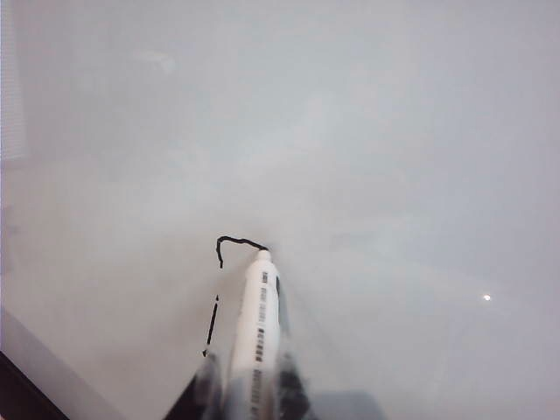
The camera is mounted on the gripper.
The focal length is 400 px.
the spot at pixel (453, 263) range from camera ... 141 millimetres
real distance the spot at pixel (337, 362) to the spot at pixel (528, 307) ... 85 millimetres
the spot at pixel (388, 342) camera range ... 165 millimetres
